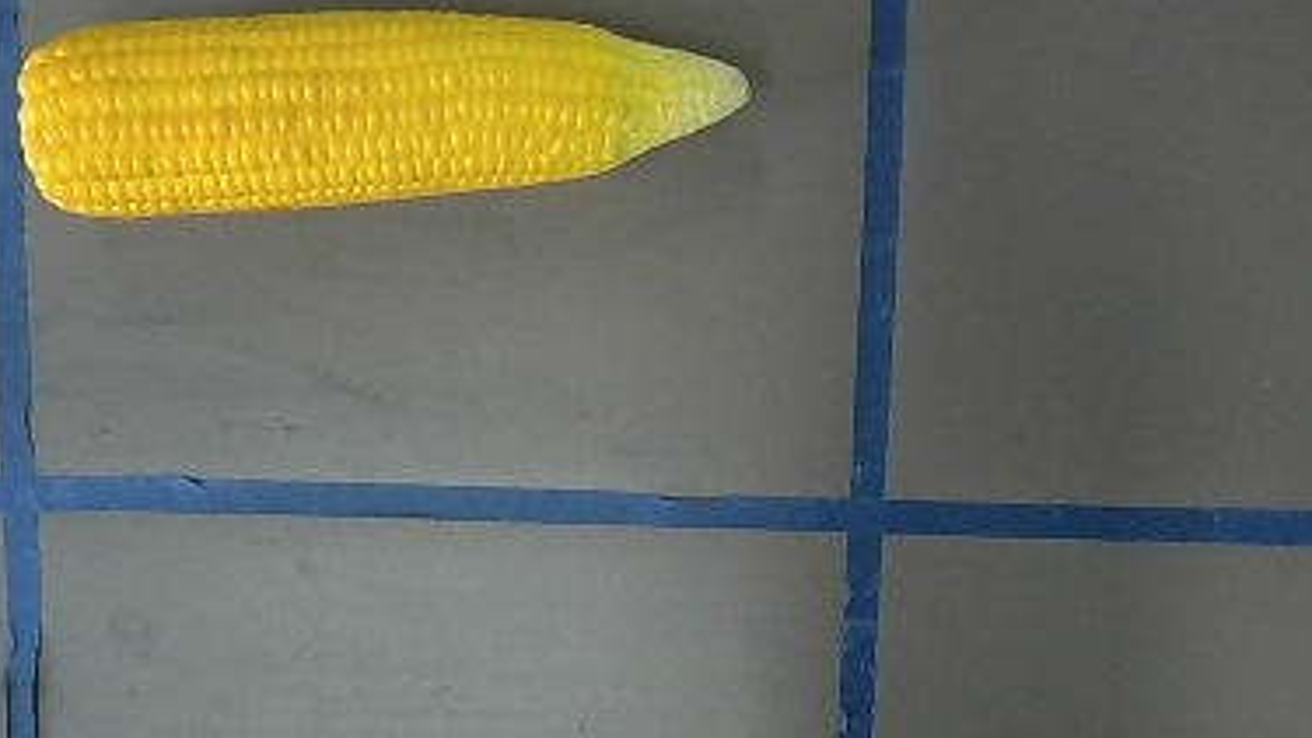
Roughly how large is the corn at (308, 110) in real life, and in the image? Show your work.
Actual size ≈ 18.2 cm
Edges: (21, 125), (747, 88)
Size in pixels = √((747 − 21)² + (125 − 88)²) = 727 px
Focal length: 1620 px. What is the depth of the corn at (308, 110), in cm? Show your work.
Distance = focal length × actual size / size in pixels = 1620 × 18.2 / 727 = 40.6 cm
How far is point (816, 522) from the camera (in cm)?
45.8
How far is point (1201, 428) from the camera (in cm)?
45.1
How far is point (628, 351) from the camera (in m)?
0.45
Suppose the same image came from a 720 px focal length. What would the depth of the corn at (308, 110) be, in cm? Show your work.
Distance = focal length × actual size / size in pixels = 720 × 18.2 / 727 = 18.0 cm
